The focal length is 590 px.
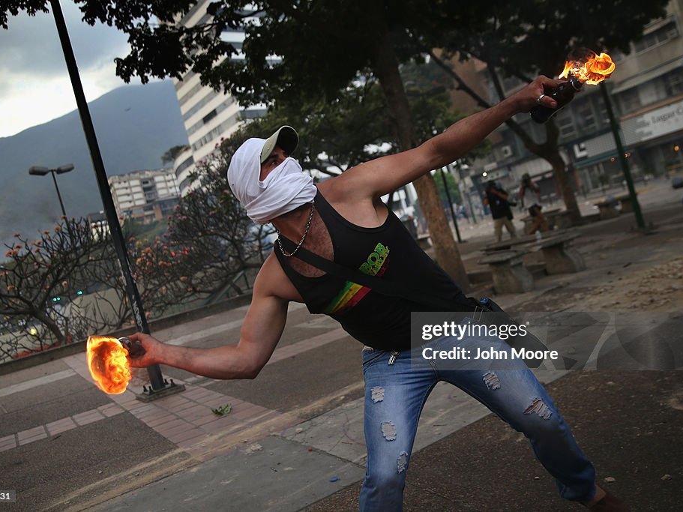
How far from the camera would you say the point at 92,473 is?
504 centimetres

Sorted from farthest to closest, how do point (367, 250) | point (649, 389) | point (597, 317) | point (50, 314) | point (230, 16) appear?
point (50, 314) > point (230, 16) > point (597, 317) > point (649, 389) > point (367, 250)

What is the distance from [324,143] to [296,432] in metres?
18.6

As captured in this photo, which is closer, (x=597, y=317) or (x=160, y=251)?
(x=597, y=317)

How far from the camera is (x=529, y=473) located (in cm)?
335

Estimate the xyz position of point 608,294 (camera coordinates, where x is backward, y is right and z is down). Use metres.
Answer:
(-7.28, 3.29, 0.47)

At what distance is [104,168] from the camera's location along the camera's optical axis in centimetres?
742

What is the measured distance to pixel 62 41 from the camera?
24.3 feet

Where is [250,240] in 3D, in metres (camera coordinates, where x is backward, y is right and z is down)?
(-18.21, -2.82, -0.49)

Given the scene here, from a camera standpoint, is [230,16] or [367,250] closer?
[367,250]

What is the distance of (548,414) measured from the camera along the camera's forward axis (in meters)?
2.32

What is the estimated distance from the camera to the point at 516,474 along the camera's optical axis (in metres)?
3.37

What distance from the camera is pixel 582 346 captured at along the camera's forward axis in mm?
5306

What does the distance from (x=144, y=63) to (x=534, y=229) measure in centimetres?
1024

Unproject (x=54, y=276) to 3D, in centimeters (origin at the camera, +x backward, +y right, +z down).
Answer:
(-1419, -697, 49)

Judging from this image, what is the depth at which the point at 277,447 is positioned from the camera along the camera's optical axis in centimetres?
465

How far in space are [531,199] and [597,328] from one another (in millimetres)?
41783

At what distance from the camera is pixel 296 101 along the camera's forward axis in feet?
39.6

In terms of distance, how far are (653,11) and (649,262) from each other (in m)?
9.82

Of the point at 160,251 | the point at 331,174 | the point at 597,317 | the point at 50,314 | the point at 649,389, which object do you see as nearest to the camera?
the point at 649,389

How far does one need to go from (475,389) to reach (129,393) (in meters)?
6.77

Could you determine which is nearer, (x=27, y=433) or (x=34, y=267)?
(x=27, y=433)

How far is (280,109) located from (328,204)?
1922cm
